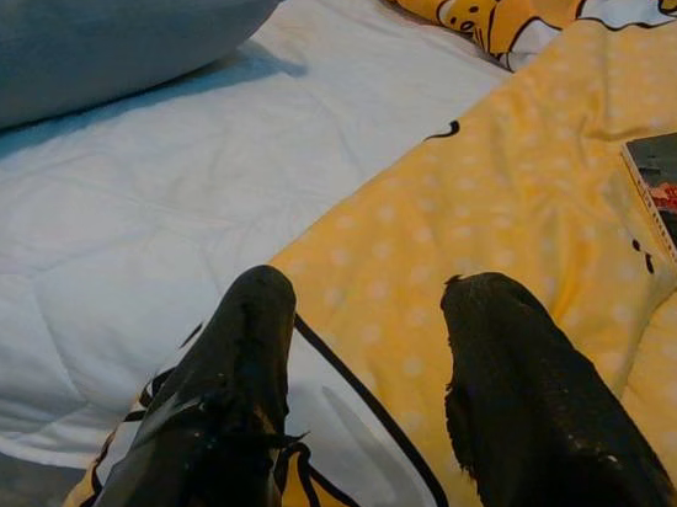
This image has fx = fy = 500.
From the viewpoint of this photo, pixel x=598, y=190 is 33 centimeters away.
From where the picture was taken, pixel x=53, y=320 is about 31 centimeters away.
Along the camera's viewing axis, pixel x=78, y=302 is 32 centimeters out.
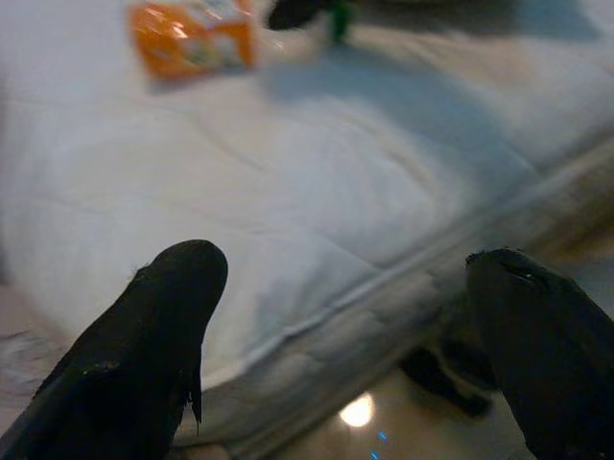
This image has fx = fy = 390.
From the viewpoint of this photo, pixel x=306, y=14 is 30 centimeters away.
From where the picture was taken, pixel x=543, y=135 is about 36 centimeters away.
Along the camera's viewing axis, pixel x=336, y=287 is 32 centimeters out.
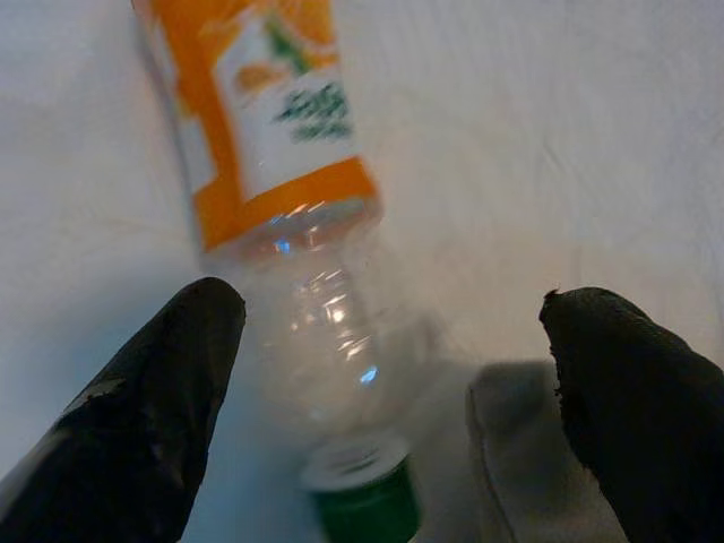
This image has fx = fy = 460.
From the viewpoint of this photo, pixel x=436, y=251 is 20 centimeters away.
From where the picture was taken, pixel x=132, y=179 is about 15 centimeters away.
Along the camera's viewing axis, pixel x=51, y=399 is 13 centimeters out.
